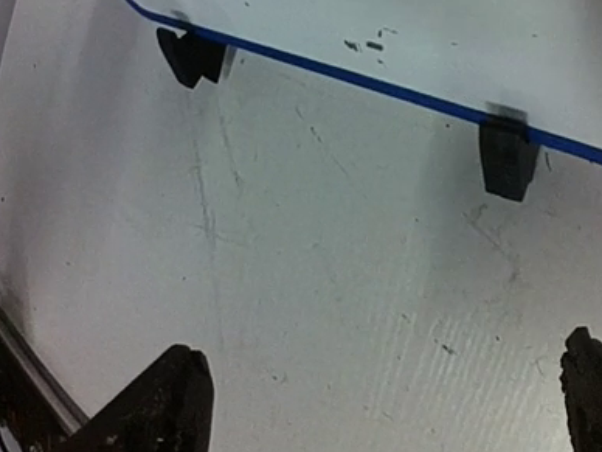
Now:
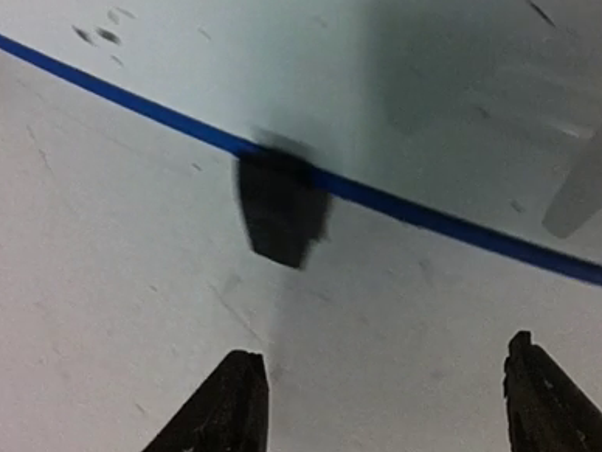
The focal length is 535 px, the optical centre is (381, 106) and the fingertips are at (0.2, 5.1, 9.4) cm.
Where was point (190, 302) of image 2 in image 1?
[447, 227]
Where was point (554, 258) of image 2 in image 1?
out of view
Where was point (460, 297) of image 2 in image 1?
out of view
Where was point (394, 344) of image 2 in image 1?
[601, 244]
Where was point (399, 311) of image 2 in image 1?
out of view
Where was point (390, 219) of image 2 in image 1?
[585, 161]
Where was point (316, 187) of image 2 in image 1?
[531, 141]
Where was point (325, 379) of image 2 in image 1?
[550, 276]
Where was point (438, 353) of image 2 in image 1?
out of view
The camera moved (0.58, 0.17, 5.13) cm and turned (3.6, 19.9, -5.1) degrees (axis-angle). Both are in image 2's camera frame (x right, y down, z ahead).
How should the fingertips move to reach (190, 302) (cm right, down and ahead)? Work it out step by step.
Match in image 1: (447, 227)
Lens distortion: too large to triangulate
Depth ≈ 13.3 cm
Right of the camera ≈ -5.2 cm
Down from the camera ≈ 5.3 cm
Offset = (right, down, depth) - fingertips = (-5.2, 5.3, 13.3) - (0.2, 5.1, 9.4) = (-5.4, 0.2, 3.9) cm
If I closed now, would that point be between the fingertips? no
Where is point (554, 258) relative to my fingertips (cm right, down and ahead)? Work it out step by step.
Match in image 1: out of view, so can't triangulate
Depth ≈ 11.9 cm
Right of the camera ≈ 4.1 cm
Down from the camera ≈ 3.6 cm
Offset = (right, down, depth) - fingertips = (4.1, 3.6, 11.9) - (0.2, 5.1, 9.4) = (3.9, -1.5, 2.5) cm
If I closed now, would that point be between the fingertips? no
